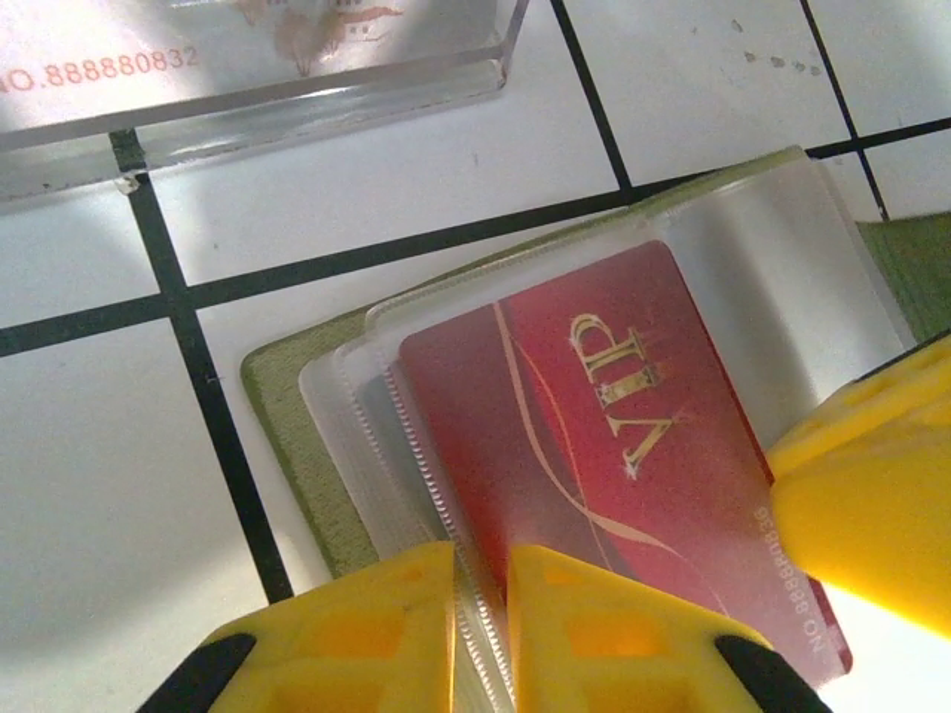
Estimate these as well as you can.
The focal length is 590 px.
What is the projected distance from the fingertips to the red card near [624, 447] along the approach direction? 1.5 centimetres.
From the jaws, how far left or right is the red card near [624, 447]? 2.5 centimetres to the right.
